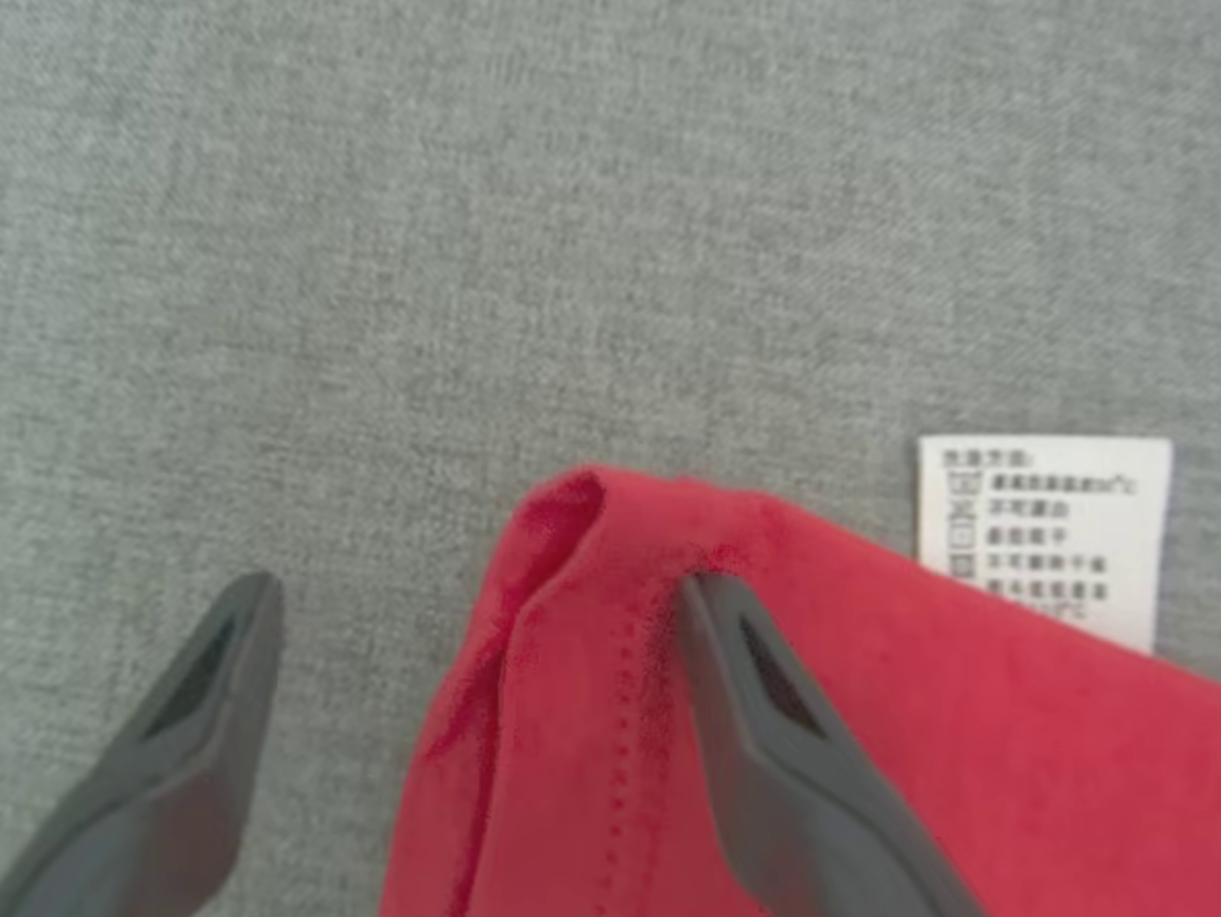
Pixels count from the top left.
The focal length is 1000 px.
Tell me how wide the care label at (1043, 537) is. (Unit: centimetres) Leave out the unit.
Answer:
1.8
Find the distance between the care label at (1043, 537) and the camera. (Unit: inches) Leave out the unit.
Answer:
4.0
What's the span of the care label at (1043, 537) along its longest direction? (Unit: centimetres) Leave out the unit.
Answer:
2.6
